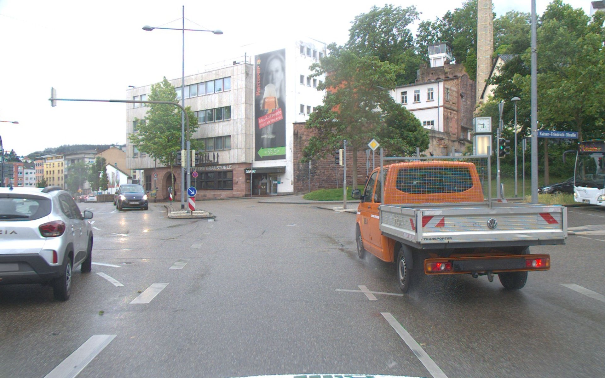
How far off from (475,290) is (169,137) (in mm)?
54967

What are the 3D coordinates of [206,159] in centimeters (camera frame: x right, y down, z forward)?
(-1235, -311, 6224)

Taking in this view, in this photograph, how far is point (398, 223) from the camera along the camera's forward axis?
24.9ft

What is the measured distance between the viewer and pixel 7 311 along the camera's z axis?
602 centimetres

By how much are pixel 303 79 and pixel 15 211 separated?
5197cm

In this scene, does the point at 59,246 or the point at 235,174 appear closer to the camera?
the point at 59,246

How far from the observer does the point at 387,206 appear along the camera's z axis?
8.27 meters

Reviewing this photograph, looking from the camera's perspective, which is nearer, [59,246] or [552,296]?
[552,296]

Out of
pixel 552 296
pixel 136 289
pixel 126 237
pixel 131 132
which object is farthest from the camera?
pixel 131 132

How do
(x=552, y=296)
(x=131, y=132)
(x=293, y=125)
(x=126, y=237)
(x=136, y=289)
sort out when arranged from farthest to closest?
1. (x=131, y=132)
2. (x=293, y=125)
3. (x=126, y=237)
4. (x=136, y=289)
5. (x=552, y=296)

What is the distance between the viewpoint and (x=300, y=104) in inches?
2206

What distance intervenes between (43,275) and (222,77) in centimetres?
5671

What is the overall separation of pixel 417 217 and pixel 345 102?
3544cm

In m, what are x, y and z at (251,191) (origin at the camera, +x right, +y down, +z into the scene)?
(-5.87, 0.58, 53.21)

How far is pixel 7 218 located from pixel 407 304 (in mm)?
5073

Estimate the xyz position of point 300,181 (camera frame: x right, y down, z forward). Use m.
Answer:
(-0.74, -0.47, 54.65)

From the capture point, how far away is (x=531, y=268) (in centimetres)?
569

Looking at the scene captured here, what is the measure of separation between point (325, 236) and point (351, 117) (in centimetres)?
2681

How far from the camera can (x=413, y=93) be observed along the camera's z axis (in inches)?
2796

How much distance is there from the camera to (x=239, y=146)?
193ft

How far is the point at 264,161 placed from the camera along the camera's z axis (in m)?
58.1

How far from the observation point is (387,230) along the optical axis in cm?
846

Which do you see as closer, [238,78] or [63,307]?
[63,307]
